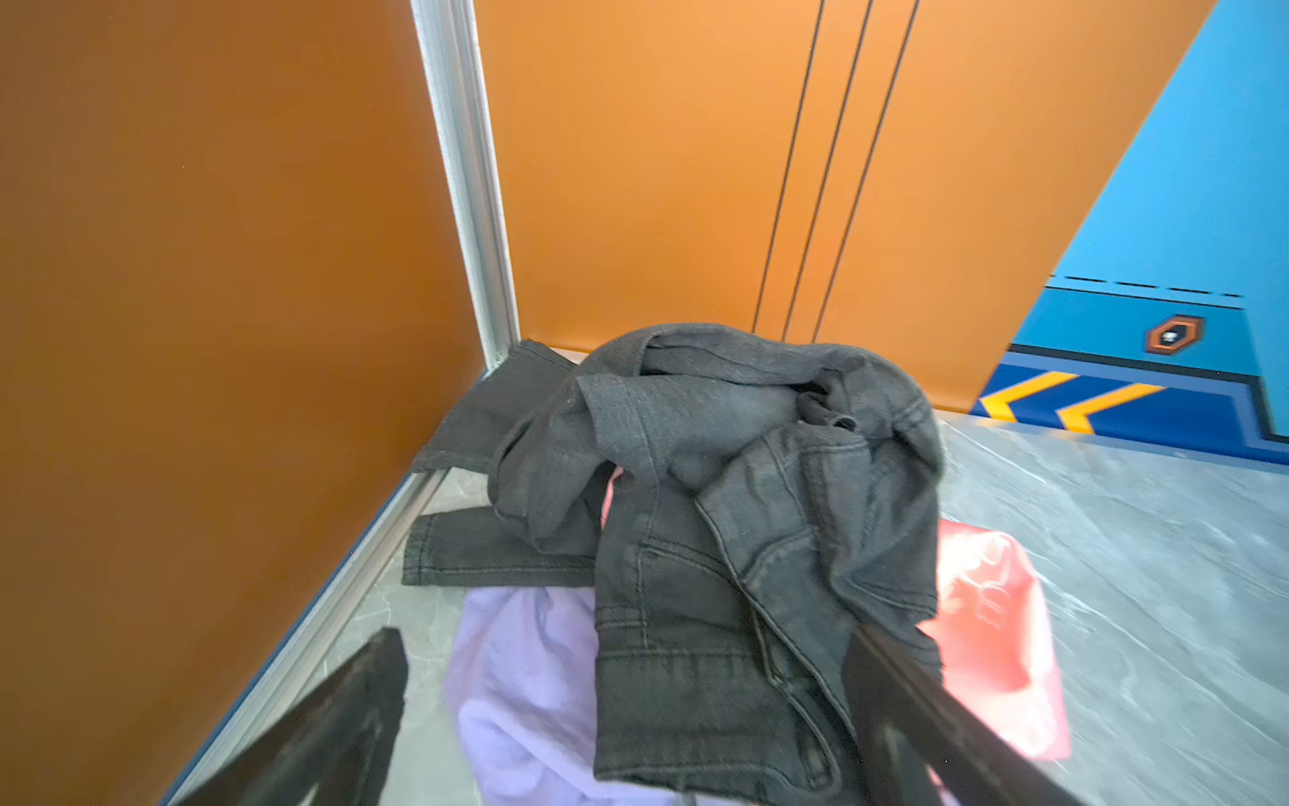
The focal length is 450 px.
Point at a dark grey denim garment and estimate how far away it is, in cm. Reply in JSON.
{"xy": [767, 539], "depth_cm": 24.7}
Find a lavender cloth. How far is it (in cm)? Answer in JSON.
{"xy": [521, 667], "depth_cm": 31.6}
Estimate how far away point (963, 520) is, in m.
0.424
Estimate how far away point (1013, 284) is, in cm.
47.1
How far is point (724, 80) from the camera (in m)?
0.425
